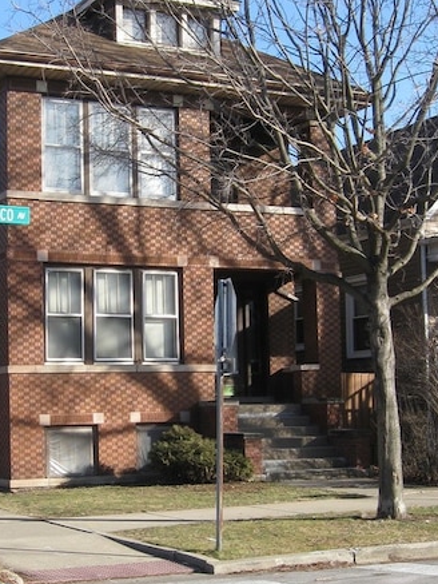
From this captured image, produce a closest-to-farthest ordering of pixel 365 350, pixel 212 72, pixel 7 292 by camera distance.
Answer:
pixel 212 72, pixel 7 292, pixel 365 350

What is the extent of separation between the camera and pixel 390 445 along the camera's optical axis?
13696 mm

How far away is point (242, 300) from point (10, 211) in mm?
11870

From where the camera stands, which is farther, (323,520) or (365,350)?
(365,350)

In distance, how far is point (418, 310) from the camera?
927 inches

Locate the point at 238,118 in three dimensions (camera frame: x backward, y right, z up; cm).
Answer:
(-2009, 35, 317)

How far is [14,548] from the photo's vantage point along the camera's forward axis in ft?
39.6

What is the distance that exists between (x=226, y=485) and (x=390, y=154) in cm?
692

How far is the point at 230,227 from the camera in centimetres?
2113

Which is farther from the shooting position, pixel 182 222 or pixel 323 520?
pixel 182 222

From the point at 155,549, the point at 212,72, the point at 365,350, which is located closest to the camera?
the point at 155,549

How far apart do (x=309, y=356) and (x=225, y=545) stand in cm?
1063

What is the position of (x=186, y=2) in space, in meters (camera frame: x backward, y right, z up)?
(-15.52, -0.46, 4.11)

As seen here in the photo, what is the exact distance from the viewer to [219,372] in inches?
444

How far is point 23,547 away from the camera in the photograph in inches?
480

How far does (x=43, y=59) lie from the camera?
18702 mm

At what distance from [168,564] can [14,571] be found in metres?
1.60

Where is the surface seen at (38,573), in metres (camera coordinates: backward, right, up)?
(-10.72, -1.77, -2.75)

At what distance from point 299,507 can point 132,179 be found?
740cm

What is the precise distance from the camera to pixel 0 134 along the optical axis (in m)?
19.3

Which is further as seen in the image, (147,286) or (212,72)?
(147,286)

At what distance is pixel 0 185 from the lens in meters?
19.3

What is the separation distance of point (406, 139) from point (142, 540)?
19.1 ft
